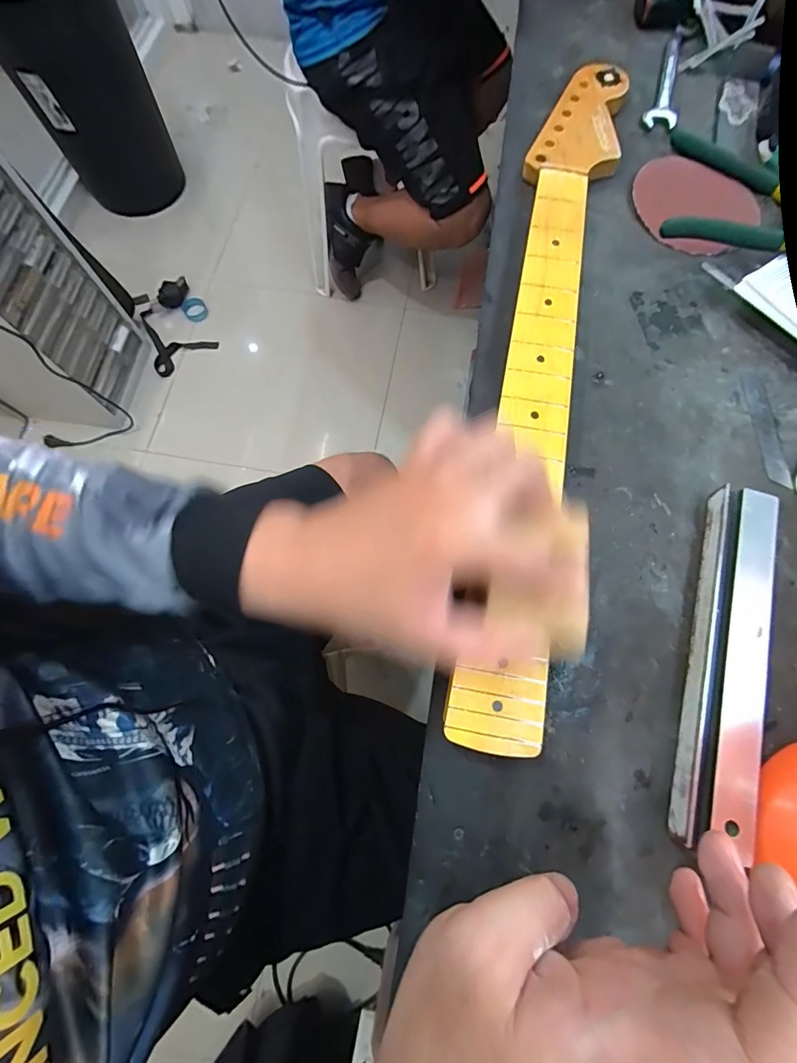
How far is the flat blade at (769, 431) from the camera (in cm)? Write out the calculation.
Edge pixels: (746, 372), (784, 488)
Actual size across the line of sight ≈ 9.6 cm
Size in pixels = sqrt((784 - 746)^2 + (488 - 372)^2) = 122 px
Focal length ≈ 430 px
Distance from the camera = focal length * actual size / size in pixels = 430 * 9.6 / 122 = 33.8 cm
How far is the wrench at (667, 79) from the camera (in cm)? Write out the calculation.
Edge pixels: (673, 33), (668, 132)
Actual size across the line of sight ≈ 10.4 cm
Size in pixels = sqrt((673 - 668)^2 + (132 - 33)^2) = 99 px
Distance from the camera = focal length * actual size / size in pixels = 430 * 10.4 / 99 = 45.2 cm
